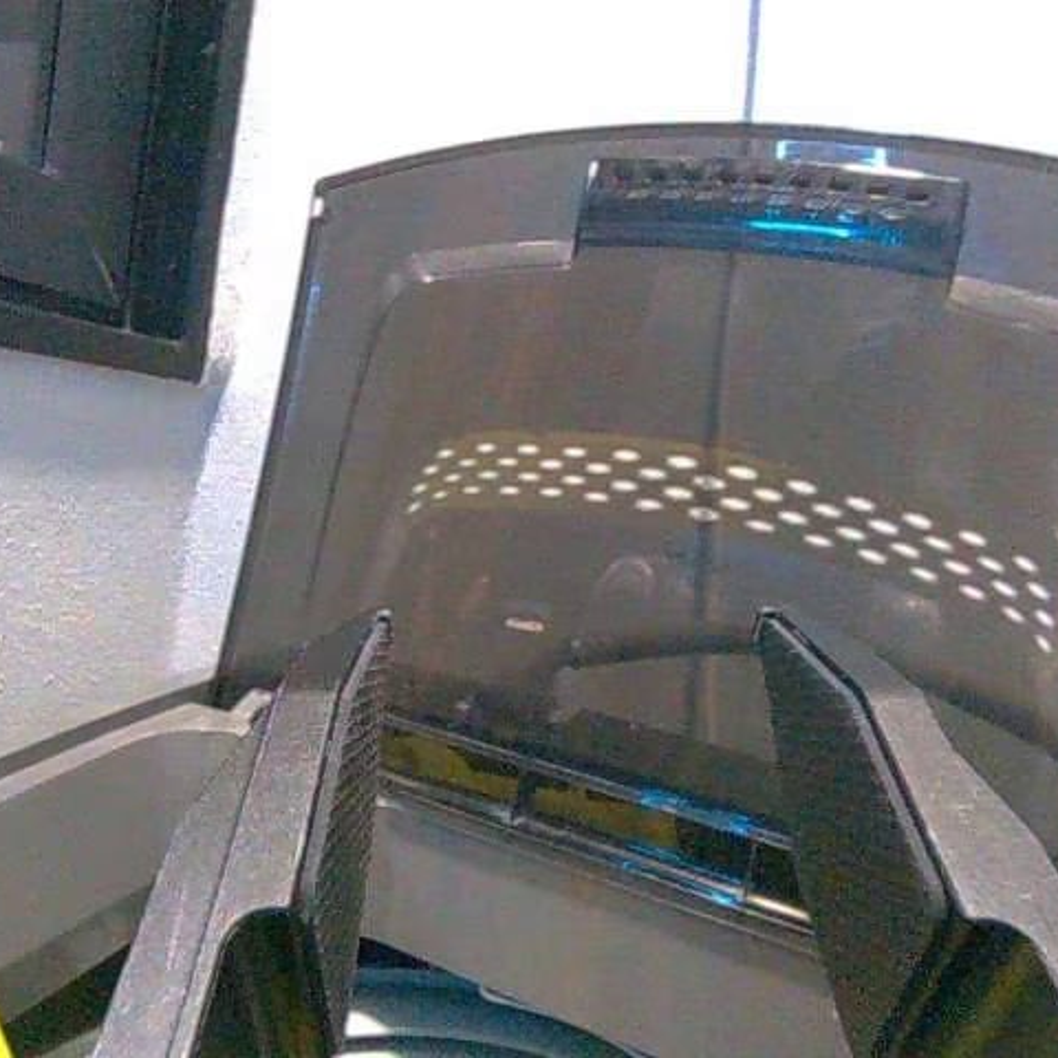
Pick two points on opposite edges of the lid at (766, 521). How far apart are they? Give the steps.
Actual size ~ 28.8 cm
Opposite edges: (708, 805), (846, 134)
Size in the image = sqrt((846 - 708)**2 + (805 - 134)**2) = 685 px
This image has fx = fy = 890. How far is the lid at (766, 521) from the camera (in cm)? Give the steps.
Distance from the camera = focal length * actual size / size in the image = 890 * 28.8 / 685 = 37.4 cm
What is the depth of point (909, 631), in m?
0.353
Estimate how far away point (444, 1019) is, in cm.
40.4
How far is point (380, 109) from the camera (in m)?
0.619
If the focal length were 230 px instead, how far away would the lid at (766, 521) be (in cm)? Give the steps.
Distance from the camera = focal length * actual size / size in the image = 230 * 28.8 / 685 = 9.7 cm
